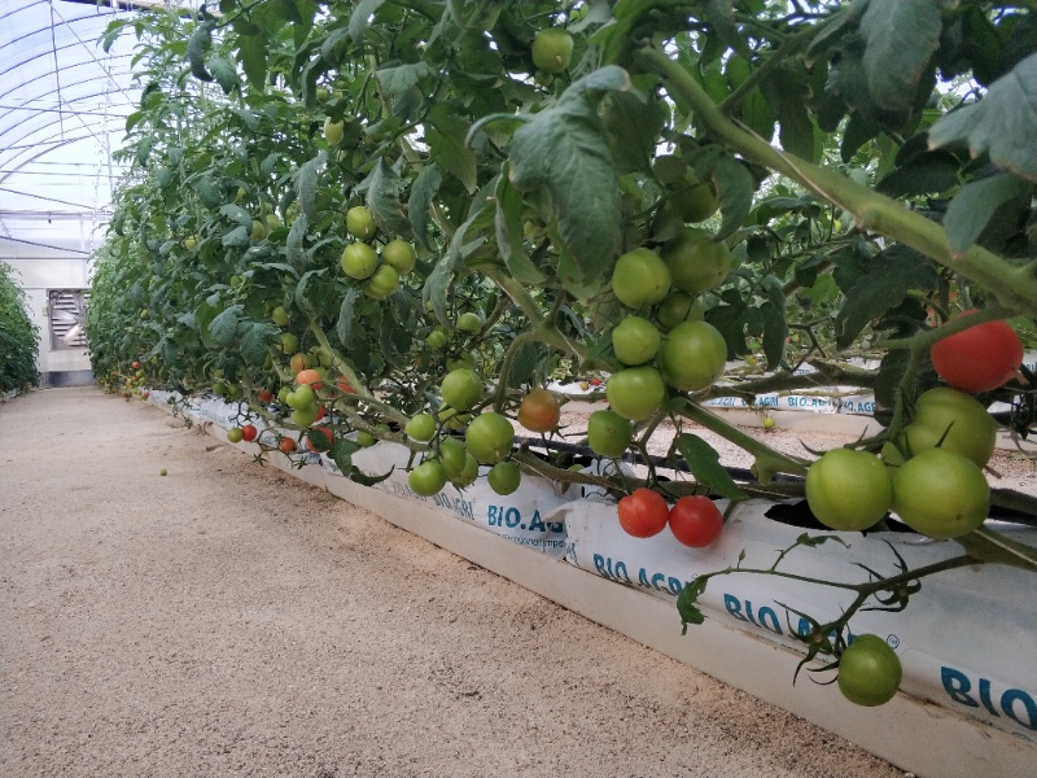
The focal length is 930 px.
Exceeds 20cm in width: the ripe red tomato seen at x=979, y=357?
Answer:
No
What's the range from the camera to the ripe red tomato seen at x=979, y=357? Answer in a sentence.
Answer:
The depth at the ripe red tomato seen at x=979, y=357 is 64.8cm.
Let me know the depth of the green tomato seen at x=946, y=427. Answer in a sentence.
Answer:
Looking through the camera, the green tomato seen at x=946, y=427 is about 62.9cm away.
Next: overall length of the green tomato seen at x=946, y=427. Answer in a sentence.
Answer:
The estimated length of the green tomato seen at x=946, y=427 is 7.8cm.
